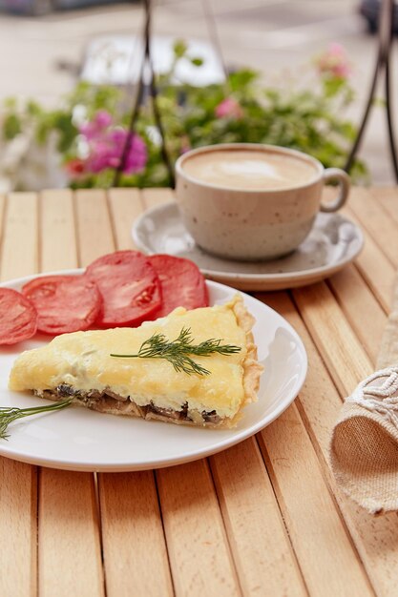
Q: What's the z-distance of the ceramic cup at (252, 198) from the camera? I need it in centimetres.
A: 79.9 cm.
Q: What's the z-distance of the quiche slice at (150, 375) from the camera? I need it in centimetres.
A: 64.7 cm.
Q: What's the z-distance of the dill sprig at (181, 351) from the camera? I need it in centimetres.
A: 65.7 cm.
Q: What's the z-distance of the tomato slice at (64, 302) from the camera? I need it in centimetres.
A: 73.7 cm.
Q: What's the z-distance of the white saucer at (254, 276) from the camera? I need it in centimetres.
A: 78.6 cm.
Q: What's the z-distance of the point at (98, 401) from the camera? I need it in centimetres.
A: 66.0 cm.
